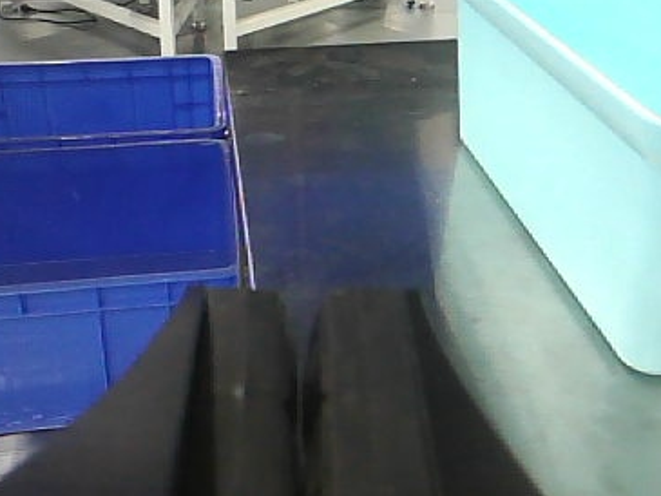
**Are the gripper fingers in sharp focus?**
No, they're blurry

**Estimate how far from the lens point (533, 373) is. Round it. Reply in plain English.**
In camera coordinates, point (533, 373) has a depth of 33cm.

**What depth does the camera see the spot at (584, 484) at? Round it. Reply in plain English.**
The spot at (584, 484) sits 29cm from the camera.

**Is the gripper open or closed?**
Closed, or nearly so

**point (482, 486) further than 4cm from cam
True or false?**
True

**Compare the depth of point (38, 301) and point (451, 145); which is closer to the camera? Reply in plain English.**
Of point (38, 301) and point (451, 145), nearest the camera position is point (451, 145).

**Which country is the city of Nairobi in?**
Kenya

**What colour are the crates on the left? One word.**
Blue

